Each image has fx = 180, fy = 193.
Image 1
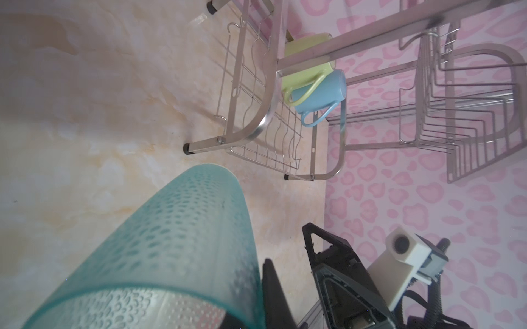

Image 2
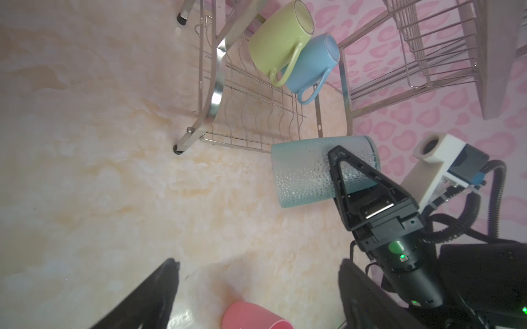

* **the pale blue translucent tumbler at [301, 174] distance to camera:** 20.6 cm
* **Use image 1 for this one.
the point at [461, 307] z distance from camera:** 57.9 cm
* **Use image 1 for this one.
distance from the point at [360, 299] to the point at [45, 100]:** 34.7 cm
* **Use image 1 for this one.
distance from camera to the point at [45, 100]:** 16.3 cm
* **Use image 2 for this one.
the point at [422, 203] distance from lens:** 18.7 cm
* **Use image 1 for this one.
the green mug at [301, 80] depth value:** 34.7 cm
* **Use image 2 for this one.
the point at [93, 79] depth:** 24.2 cm
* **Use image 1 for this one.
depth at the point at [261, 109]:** 18.7 cm
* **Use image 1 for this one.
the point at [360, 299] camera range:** 18.8 cm
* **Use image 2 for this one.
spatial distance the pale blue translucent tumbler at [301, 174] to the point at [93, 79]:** 29.2 cm
